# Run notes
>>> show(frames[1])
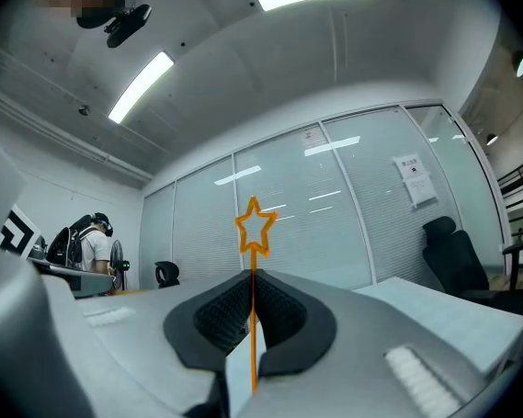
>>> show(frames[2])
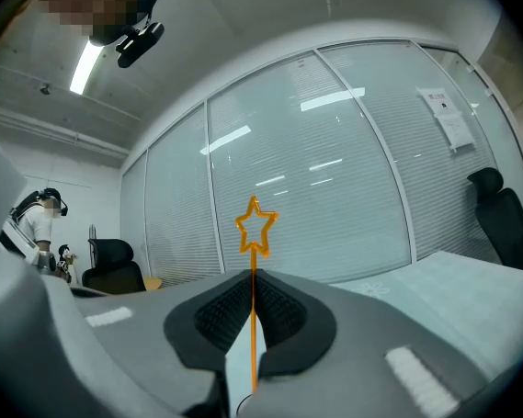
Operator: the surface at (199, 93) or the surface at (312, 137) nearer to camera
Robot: The surface at (312, 137), it seems.
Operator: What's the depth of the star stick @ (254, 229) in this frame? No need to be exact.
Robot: It's 0.8 meters away.
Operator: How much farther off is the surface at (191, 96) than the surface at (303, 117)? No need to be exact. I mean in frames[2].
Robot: by 0.5 meters
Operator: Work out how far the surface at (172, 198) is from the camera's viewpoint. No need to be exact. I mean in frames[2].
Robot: Its depth is about 1.2 meters.
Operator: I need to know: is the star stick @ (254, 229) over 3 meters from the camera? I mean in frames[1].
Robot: No.
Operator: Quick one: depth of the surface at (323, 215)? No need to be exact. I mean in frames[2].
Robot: Roughly 0.7 meters.
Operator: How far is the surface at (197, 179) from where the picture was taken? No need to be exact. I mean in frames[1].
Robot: Approximately 1.9 meters.
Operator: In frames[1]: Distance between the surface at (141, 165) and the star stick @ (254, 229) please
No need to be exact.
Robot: Roughly 3.4 meters in a straight line.
